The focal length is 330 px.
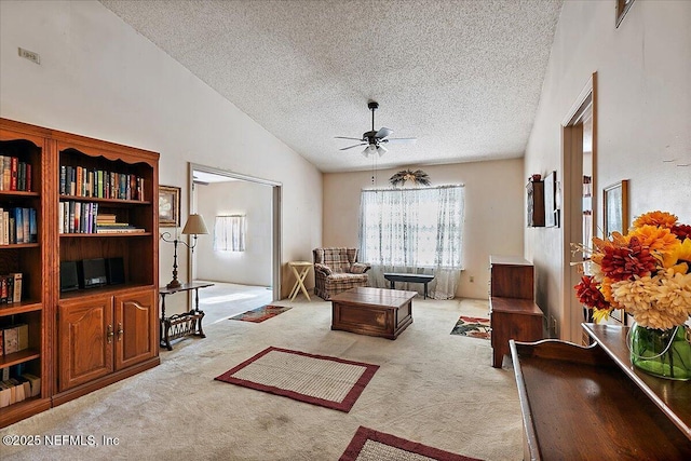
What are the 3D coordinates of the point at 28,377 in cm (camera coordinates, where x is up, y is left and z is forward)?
(-107, 231, 243)

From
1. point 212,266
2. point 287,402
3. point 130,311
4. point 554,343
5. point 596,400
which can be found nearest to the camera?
point 596,400

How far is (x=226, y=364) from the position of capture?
320 cm

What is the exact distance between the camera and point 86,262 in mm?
2979

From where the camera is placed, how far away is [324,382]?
9.17ft

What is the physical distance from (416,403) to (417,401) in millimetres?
35

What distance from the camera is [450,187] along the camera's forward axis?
6.36m

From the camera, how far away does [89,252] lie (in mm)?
3105

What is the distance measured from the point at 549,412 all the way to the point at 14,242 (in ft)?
10.9

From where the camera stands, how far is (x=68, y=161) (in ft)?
9.61

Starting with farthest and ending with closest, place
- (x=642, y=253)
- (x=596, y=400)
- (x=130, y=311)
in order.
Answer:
1. (x=130, y=311)
2. (x=596, y=400)
3. (x=642, y=253)

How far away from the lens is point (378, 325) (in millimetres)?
3994

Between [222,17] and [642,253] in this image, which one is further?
[222,17]

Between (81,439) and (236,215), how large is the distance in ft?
20.6

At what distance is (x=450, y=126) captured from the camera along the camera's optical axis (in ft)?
16.1

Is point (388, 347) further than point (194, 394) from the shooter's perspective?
Yes

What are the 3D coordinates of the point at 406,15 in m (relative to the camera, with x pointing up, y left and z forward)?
(1.92, -0.54, 2.97)

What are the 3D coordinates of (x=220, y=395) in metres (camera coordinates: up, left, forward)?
(-1.28, 0.97, 2.59)

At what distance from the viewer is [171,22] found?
3408 mm

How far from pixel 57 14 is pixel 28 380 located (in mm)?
2996

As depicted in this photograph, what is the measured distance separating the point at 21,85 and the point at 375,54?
3.10 m

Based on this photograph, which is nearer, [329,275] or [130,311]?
[130,311]

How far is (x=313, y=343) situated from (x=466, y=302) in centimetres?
329
